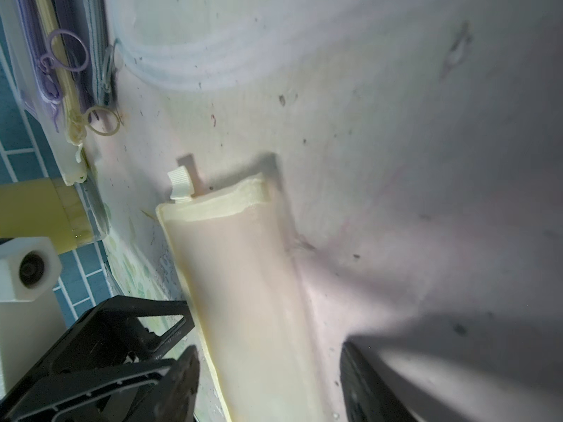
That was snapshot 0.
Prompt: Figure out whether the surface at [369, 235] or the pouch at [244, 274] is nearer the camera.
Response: surface at [369, 235]

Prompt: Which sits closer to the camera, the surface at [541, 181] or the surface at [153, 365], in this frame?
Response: surface at [541, 181]

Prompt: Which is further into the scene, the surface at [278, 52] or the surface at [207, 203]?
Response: surface at [207, 203]

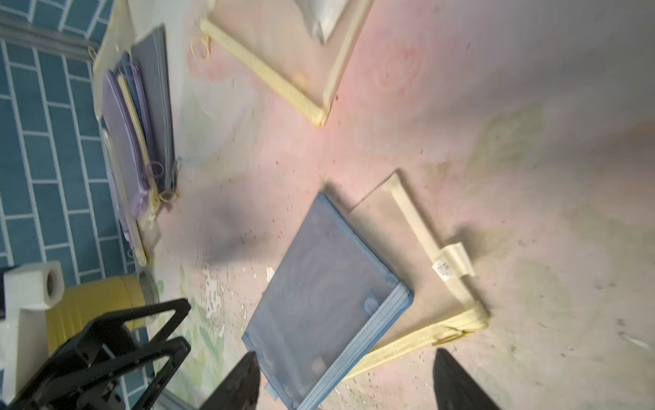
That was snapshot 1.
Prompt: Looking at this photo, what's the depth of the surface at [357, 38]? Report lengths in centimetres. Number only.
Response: 21.8

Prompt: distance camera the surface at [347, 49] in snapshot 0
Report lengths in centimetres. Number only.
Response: 6.6

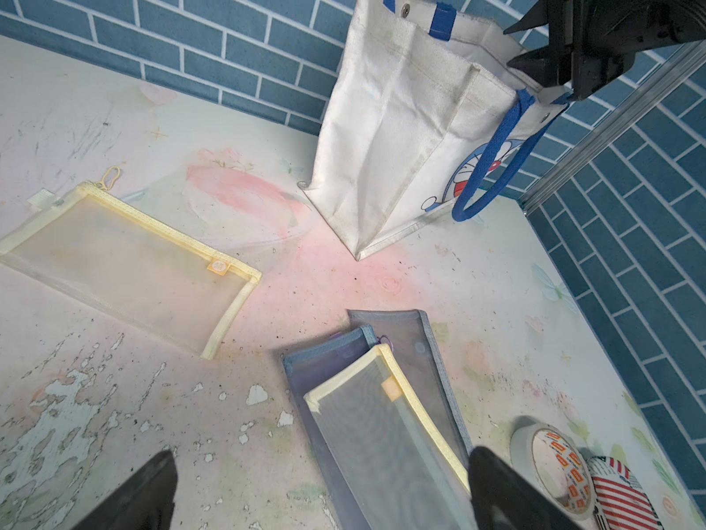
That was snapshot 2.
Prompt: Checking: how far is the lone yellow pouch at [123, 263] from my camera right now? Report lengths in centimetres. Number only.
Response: 28.4

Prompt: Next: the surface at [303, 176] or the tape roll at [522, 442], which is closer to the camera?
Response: tape roll at [522, 442]

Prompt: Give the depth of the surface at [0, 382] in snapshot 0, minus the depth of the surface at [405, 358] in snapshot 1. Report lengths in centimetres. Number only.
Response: -10.8

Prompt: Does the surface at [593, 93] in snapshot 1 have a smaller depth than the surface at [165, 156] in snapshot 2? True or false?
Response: true

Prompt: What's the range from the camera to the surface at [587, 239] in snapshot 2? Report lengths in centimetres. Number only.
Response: 72.7

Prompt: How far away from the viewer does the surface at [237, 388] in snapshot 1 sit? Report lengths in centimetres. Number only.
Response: 7.5

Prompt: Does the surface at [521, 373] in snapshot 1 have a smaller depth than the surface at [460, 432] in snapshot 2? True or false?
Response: true

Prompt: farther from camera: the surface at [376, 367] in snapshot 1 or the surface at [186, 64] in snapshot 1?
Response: surface at [186, 64] in snapshot 1

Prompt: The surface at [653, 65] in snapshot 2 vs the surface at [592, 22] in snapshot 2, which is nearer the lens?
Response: surface at [592, 22] in snapshot 2

